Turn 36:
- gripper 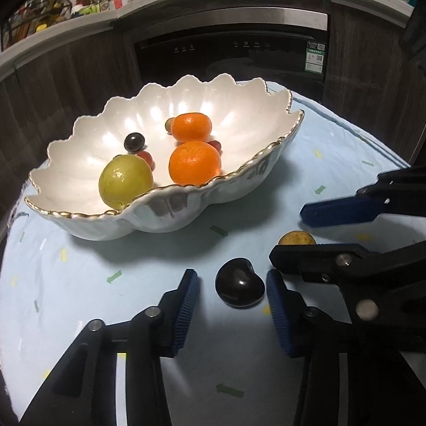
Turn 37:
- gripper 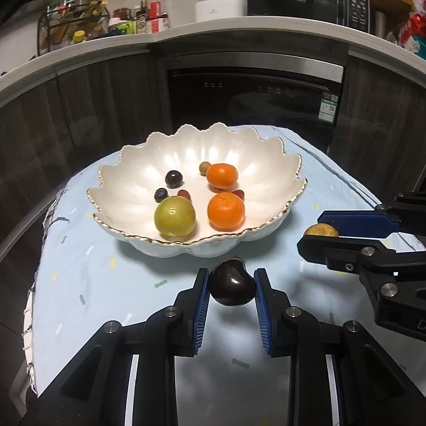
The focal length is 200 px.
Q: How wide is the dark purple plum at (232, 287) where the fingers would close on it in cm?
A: 2.5
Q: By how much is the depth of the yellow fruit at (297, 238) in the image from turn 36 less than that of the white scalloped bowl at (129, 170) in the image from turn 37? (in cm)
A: 16.6
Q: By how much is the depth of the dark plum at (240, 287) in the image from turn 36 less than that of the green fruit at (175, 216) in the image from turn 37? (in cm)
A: 10.0
